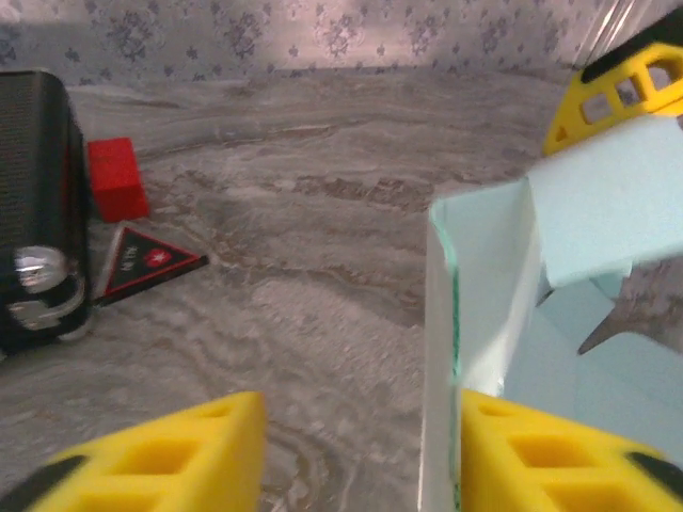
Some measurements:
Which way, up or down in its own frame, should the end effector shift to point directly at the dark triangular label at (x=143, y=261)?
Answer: down
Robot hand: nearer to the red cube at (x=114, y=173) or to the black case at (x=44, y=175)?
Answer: black case
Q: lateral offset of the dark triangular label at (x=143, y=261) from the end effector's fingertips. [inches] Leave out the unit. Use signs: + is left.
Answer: 5.2
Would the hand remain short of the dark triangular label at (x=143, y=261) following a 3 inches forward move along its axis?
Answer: Yes.
